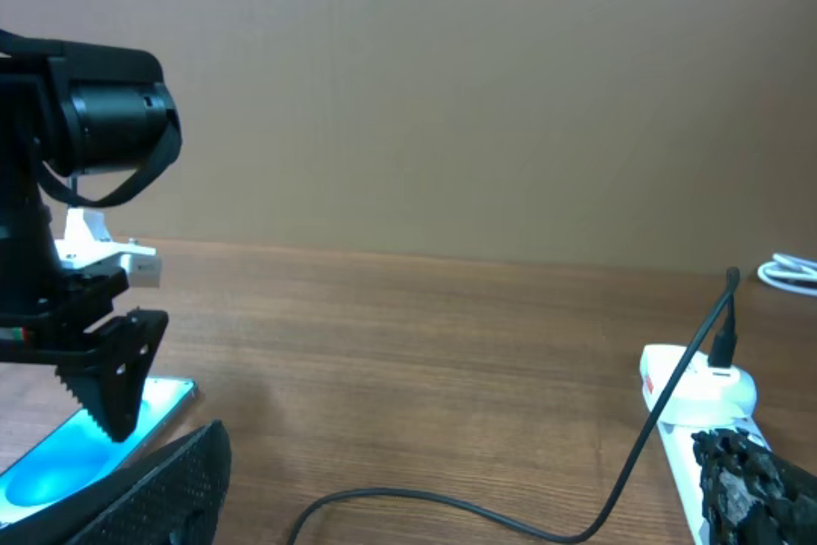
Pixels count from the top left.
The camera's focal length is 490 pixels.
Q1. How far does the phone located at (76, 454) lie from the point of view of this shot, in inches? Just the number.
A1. 12.5

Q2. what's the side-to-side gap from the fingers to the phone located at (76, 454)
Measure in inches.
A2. left: 10.1

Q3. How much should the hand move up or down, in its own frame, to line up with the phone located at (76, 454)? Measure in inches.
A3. down: 6.7

